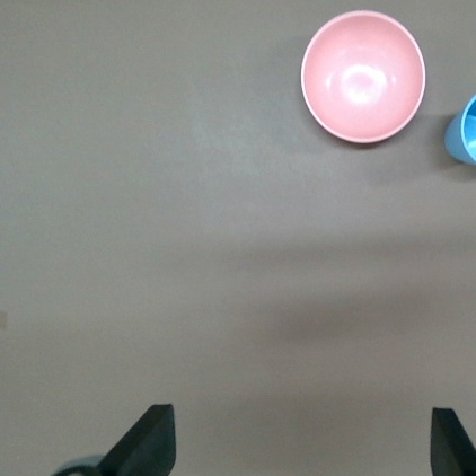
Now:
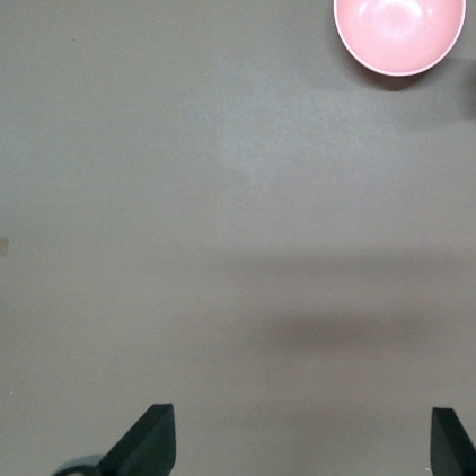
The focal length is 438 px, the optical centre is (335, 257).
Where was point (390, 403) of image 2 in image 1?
[383, 441]
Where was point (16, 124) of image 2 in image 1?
[9, 204]
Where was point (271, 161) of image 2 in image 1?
[253, 223]
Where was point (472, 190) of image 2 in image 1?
[445, 236]
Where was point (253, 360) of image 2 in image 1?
[249, 409]
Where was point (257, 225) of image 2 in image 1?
[244, 283]
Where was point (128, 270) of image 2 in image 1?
[124, 333]
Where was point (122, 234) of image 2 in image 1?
[116, 299]
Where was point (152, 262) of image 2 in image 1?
[147, 324]
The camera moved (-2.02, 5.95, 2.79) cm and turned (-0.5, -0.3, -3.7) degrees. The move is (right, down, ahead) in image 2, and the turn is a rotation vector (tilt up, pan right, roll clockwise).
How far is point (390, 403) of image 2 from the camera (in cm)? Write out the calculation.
In image 1: (383, 441)
Lens distortion: small
Corrected for the turn = (383, 441) rotated by (0.5, 0.3, 3.7) degrees = (373, 439)
Parallax in y = 439 - 403 = 36 px
Pixels from centre = 439 - 257 = 182 px
Depth = (focal length * move down - pixels from centre * move ahead) / parallax = (438 * 5.95 - 182 * 2.79) / 36 = (2606.1 - 507.78) / 36 = 2098.32 / 36 = 58.3 cm
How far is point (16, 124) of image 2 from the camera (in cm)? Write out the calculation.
In image 1: (9, 204)
Lens distortion: too large to triangulate
Estimated depth ~ 50.4 cm
